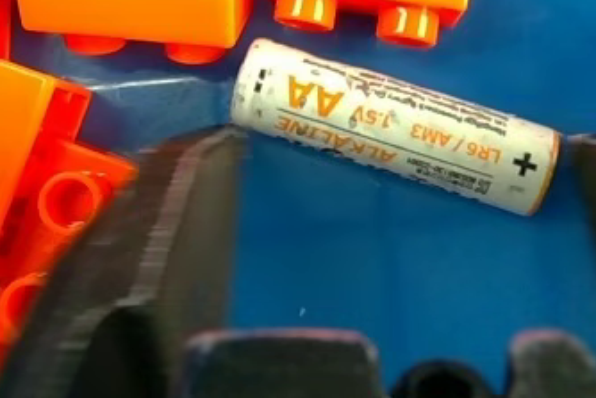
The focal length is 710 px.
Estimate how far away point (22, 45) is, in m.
0.106
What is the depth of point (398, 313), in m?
0.105
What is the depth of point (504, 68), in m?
0.108
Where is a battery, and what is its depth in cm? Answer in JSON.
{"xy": [370, 118], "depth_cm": 9.7}
